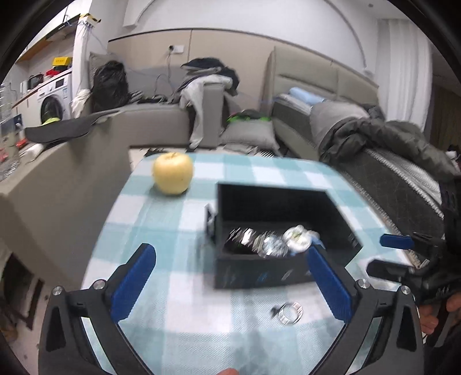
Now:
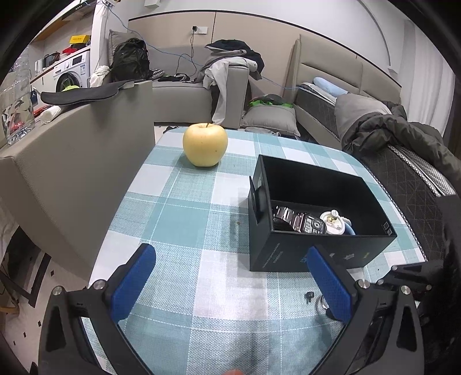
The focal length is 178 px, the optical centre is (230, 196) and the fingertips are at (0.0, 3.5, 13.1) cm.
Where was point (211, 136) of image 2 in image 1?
[176, 166]
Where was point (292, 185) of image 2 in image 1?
[252, 206]
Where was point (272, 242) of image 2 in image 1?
[222, 268]
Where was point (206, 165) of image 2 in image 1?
[175, 193]
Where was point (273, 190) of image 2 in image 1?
[233, 214]
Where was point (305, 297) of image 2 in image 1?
[271, 311]
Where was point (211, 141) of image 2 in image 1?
[177, 171]
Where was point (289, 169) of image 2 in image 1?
[247, 194]
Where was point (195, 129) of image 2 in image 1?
[162, 160]
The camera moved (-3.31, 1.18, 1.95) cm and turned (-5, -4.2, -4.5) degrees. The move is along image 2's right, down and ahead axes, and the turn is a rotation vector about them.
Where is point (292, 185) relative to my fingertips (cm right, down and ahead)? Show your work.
Same point in image 1: (252, 206)
Lens distortion: small
Corrected for the turn = (252, 206) rotated by (5, 4.2, 4.5) degrees = (265, 193)
Disparity in x = 265 - 292 = -27 px
Pixels from centre = 265 - 230 = 35 px
Depth = (focal length · move right - pixels from centre · move ahead) / disparity = (178 · (-3.31) - 35 · 1.95) / (-27) = (-589.18 - 68.25) / (-27) = -657.43 / (-27) = 24.3 cm
Right of the camera ≈ 8.8 cm
Down from the camera ≈ -1.7 cm
Offset = (right, down, depth) - fingertips = (8.8, -1.7, 24.3) - (0.0, 3.5, 13.1) = (8.8, -5.2, 11.2) cm
If I closed now, would that point be between the fingertips? no
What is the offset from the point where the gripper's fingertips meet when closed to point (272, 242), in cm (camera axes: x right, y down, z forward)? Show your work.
Same point in image 1: (222, 268)
Lens distortion: small
Corrected for the turn = (222, 268) rotated by (5, 4.2, 4.5) degrees = (230, 250)
Disparity in x = 230 - 272 = -42 px
Pixels from centre = 230 - 230 = 0 px
Depth = (focal length · move right - pixels from centre · move ahead) / disparity = (178 · (-3.31) - 0 · 1.95) / (-42) = (-589.18 - 0) / (-42) = -589.18 / (-42) = 14.0 cm
Right of the camera ≈ 3.5 cm
Down from the camera ≈ 3.8 cm
Offset = (right, down, depth) - fingertips = (3.5, 3.8, 14.0) - (0.0, 3.5, 13.1) = (3.5, 0.3, 0.9) cm
If I closed now, would that point be between the fingertips? maybe
